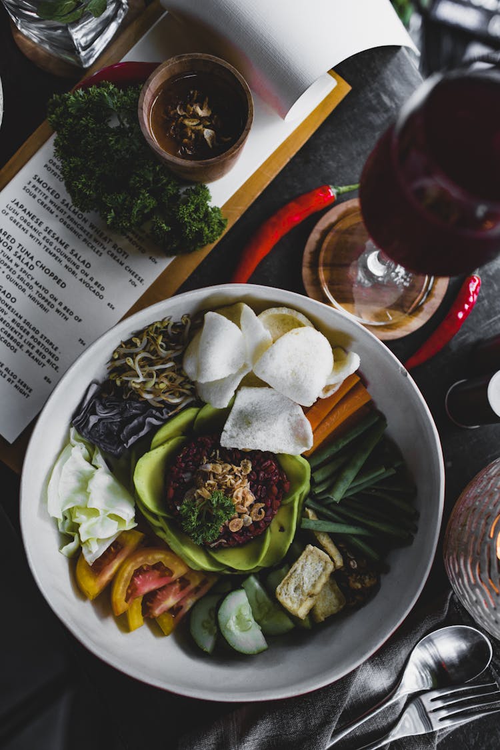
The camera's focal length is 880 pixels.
range to the parsley bunch near (126,170)	0.518m.
the parsley bunch near (126,170) estimated length	0.123m.
gripper opening for the wooden cup near (241,101)	0.074m.
the wooden coaster near (321,297) span across	0.091m.
distance from the parsley bunch near (126,170) to the spoon near (435,667)	0.355m.
physical length of the red chili pepper near (283,227)	0.100m.
